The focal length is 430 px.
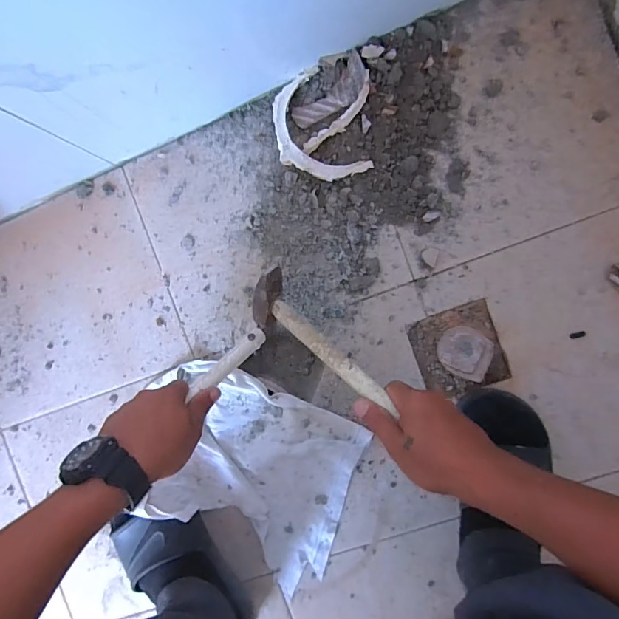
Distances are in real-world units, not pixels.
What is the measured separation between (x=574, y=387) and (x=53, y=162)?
2.299 ft

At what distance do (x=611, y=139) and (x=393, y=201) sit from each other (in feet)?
0.868

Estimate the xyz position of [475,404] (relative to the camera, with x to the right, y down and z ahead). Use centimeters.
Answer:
(19.4, 11.1, 50.1)

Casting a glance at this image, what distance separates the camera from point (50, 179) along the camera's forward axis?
55.7cm

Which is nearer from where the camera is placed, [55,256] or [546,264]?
[546,264]

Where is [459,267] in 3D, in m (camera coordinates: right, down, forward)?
(0.185, -0.052, 0.527)

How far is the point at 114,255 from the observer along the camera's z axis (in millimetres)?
571

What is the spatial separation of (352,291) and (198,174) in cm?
24.8

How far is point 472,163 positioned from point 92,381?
56.8cm

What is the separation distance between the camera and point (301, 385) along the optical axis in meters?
0.594

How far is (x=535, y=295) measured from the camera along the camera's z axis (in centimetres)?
51.7

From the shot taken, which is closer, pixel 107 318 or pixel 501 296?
pixel 501 296

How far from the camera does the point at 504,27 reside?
50.8 centimetres

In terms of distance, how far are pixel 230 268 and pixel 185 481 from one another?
284mm

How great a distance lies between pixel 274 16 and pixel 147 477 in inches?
19.67

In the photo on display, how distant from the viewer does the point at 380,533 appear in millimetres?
549

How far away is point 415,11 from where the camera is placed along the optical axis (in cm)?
49.8

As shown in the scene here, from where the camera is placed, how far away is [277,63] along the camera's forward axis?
521 millimetres

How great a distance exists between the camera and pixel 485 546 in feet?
1.448

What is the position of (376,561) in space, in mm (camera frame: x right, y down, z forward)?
(86, 324, 551)

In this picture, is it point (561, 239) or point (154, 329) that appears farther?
point (154, 329)
